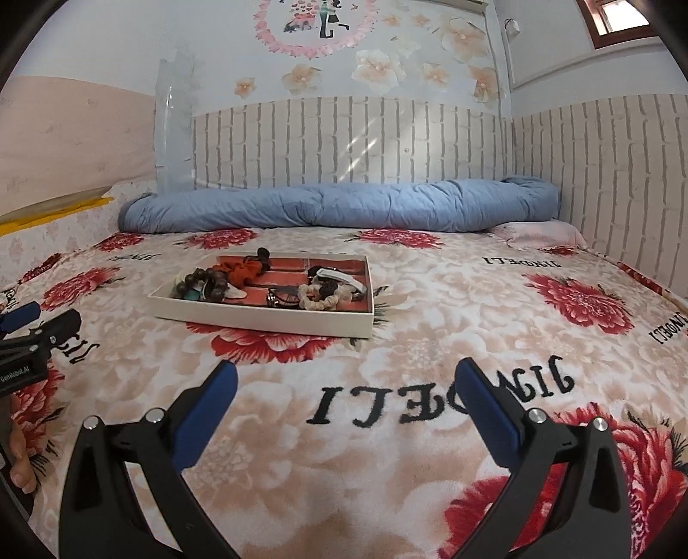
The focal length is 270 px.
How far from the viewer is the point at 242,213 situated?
3.037 feet

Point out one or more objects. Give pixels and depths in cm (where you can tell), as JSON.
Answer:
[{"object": "brick-pattern wall", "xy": [611, 181]}, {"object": "tray", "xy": [275, 319], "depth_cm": 31.4}]

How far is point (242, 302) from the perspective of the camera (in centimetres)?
38.9

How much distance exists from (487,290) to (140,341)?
0.557m

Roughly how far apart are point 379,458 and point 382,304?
26.4 cm

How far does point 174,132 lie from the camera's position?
1.154 m

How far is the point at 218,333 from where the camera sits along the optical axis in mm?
312

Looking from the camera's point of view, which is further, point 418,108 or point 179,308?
point 418,108

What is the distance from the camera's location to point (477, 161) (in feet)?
4.012

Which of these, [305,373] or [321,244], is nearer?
[305,373]

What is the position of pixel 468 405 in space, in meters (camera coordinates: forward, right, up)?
(0.091, 0.051, -0.050)

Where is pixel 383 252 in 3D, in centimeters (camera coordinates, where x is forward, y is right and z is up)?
(63.3, 9.4, 7.3)

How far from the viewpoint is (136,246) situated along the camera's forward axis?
0.796 metres

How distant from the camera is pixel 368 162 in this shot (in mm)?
1261

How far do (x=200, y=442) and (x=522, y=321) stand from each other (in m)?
0.407

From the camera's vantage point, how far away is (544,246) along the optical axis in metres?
0.758

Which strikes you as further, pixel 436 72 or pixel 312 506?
pixel 436 72

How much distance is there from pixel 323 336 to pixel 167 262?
50.9cm
